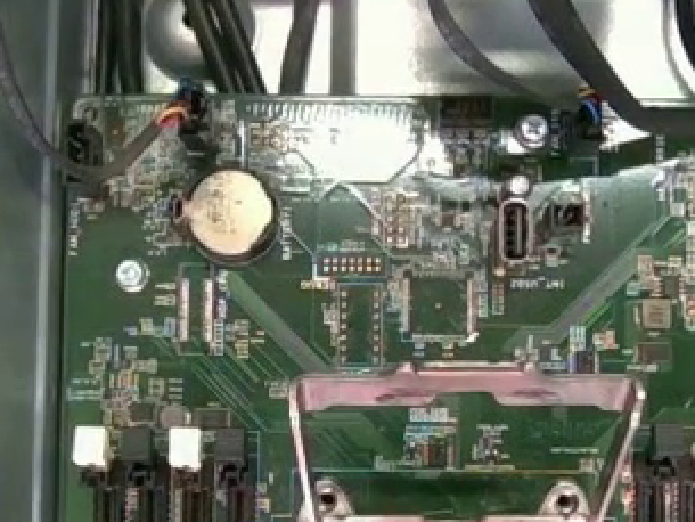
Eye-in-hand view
- real distance the point at x=254, y=447 to the point at x=247, y=76: 9.4 cm
- real distance the point at x=279, y=495 to the point at x=459, y=436: 4.4 cm
- real distance the point at x=281, y=226 to the point at x=634, y=363: 9.0 cm
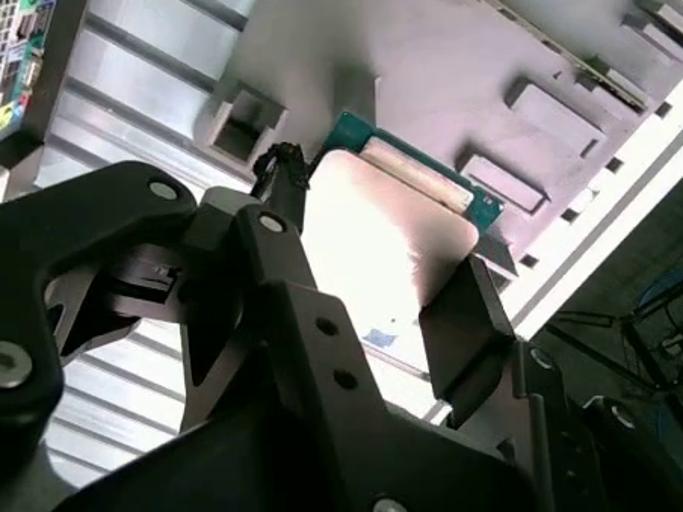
- real distance the point at x=29, y=139 to the point at x=597, y=32: 32.1 cm
- real distance the point at x=244, y=443 to the point at x=251, y=52: 29.5 cm
- real distance the point at x=513, y=14 to the point at x=253, y=3: 13.6 cm
